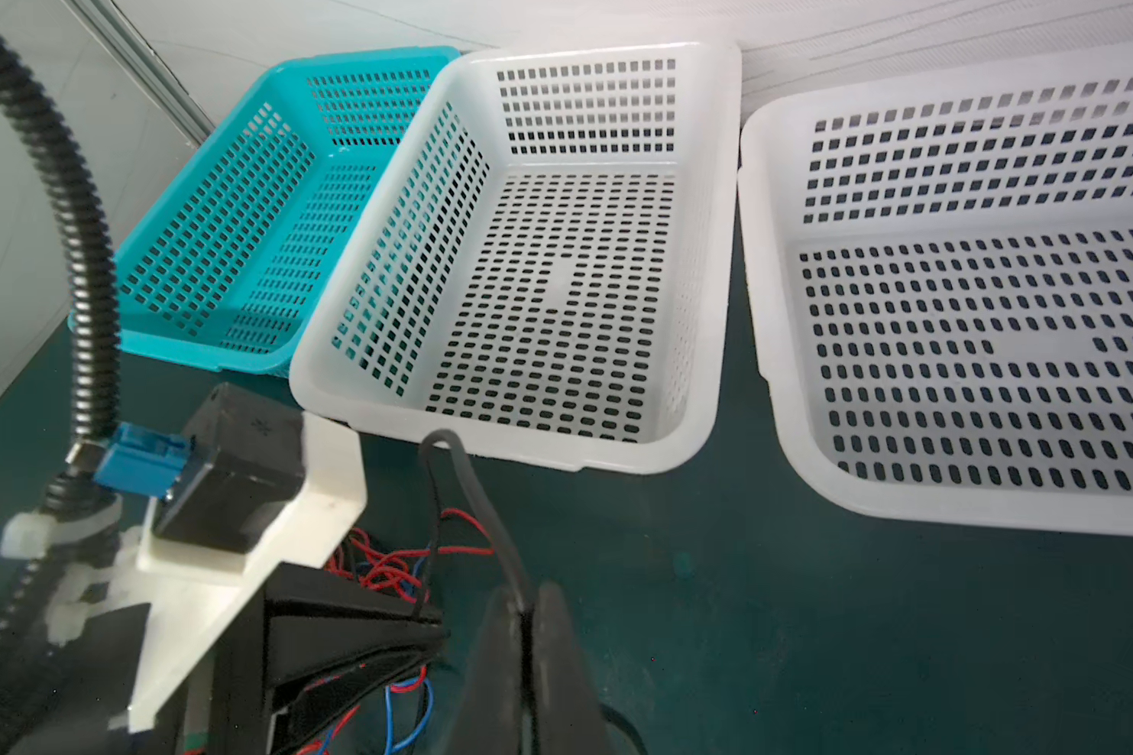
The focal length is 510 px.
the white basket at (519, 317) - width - 26.4 cm
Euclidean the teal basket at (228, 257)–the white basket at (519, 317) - 33.7 cm
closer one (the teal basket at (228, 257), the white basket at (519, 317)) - the white basket
